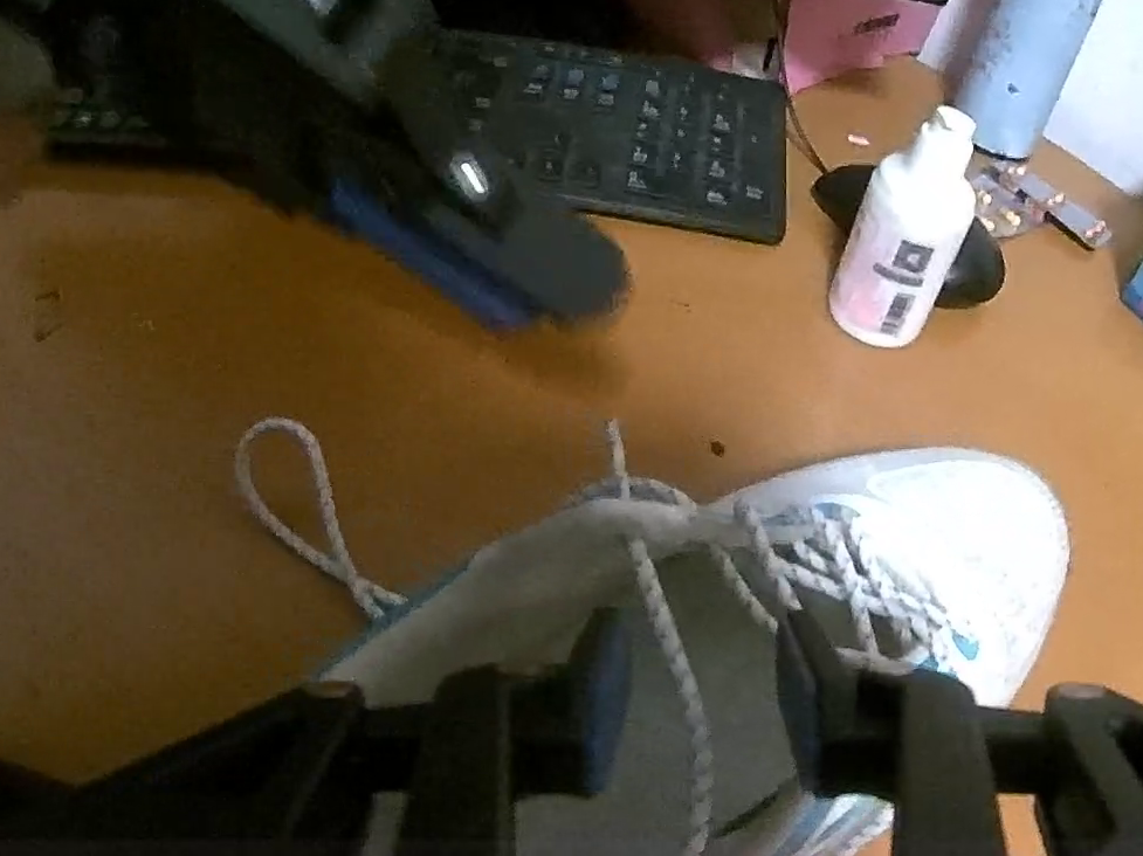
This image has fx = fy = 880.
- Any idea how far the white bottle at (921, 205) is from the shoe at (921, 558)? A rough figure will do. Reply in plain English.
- Roughly 0.16 metres in a straight line.
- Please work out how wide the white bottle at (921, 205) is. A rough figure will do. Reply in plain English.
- The white bottle at (921, 205): about 0.04 metres.
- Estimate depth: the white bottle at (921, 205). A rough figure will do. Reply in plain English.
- It's 0.33 metres away.
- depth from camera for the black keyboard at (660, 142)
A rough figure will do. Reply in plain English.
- It's roughly 0.43 metres from the lens.
